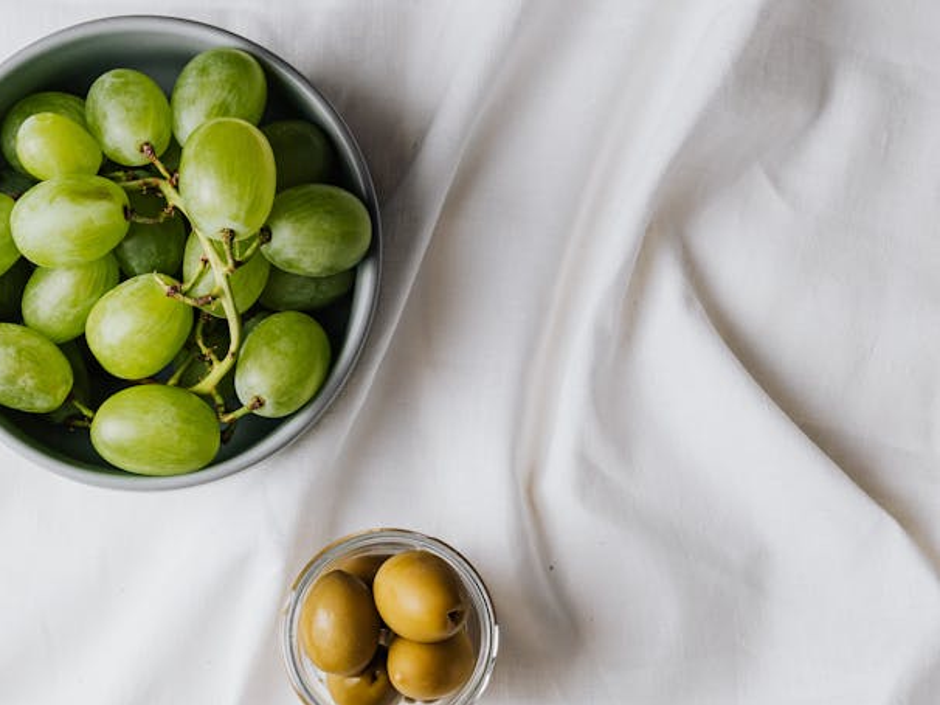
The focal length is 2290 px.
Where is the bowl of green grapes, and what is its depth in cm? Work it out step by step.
Position in the image: (146, 255)
Endpoints: (62, 31), (230, 471)
Size in the image = sqrt((230 - 62)^2 + (471 - 31)^2) = 471 px
Actual size: about 14.6 cm
Depth = focal length * actual size / size in the image = 2290 * 14.6 / 471 = 71.0 cm
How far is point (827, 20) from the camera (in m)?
0.763
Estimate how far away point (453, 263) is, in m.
0.759
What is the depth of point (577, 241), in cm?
76.0
